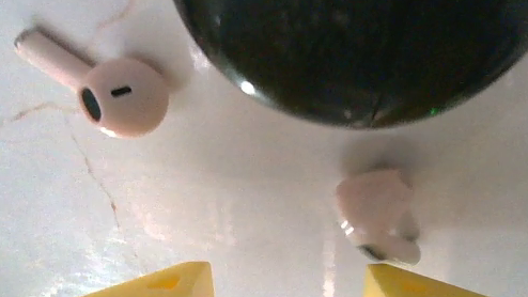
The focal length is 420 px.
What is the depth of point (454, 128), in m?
0.079
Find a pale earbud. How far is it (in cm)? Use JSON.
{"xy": [373, 200], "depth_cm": 8.6}
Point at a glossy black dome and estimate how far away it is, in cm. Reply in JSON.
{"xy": [359, 0], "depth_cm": 4.7}
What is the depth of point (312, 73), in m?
0.055
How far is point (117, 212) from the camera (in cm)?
12.0
